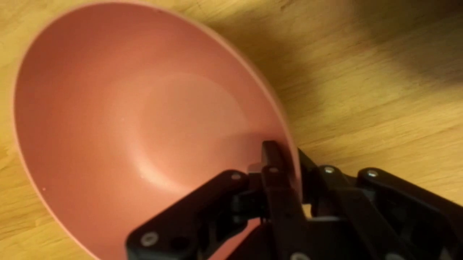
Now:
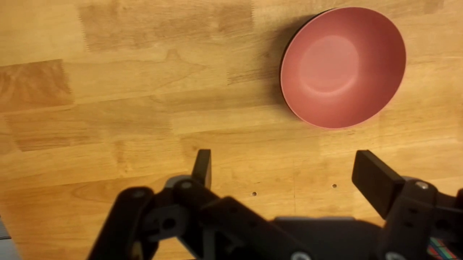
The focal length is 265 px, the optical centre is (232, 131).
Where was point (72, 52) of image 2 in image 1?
out of view
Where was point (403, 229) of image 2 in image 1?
on the gripper
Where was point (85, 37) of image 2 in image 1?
out of view
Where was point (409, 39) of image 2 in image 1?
out of view
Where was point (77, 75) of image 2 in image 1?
out of view
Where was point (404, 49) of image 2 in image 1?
out of view
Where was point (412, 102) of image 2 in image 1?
out of view
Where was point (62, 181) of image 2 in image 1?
out of view
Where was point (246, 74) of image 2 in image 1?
out of view
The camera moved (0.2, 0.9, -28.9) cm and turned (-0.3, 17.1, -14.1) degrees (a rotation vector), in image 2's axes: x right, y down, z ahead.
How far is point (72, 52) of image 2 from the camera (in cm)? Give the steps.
Match in image 1: out of view, so can't triangulate
Estimated depth: about 43.6 cm
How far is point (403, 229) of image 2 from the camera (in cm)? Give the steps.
Match in image 1: it moves with the camera, so can't triangulate
Estimated depth: about 8.2 cm
